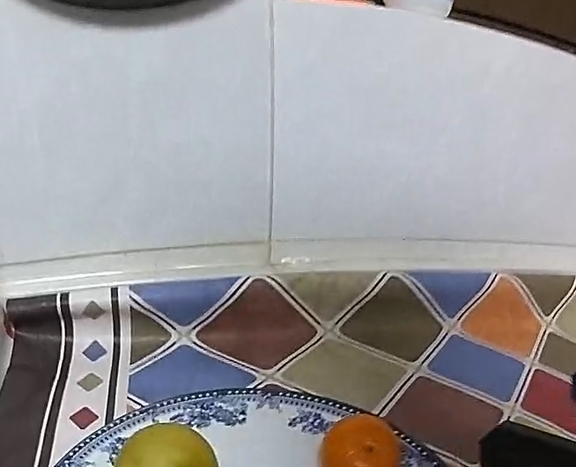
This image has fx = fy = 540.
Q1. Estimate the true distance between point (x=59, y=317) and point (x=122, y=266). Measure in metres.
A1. They're about 0.060 m apart.

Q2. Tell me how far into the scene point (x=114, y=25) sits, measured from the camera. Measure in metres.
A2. It's about 0.330 m away.

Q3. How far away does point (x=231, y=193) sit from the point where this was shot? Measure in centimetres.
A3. It's about 39.3 cm away.

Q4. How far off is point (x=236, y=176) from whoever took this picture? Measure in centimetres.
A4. About 39.0 cm from the camera.

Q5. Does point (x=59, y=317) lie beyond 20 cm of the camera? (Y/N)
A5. Y

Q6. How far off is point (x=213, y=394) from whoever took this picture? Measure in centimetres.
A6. Roughly 30.3 cm.

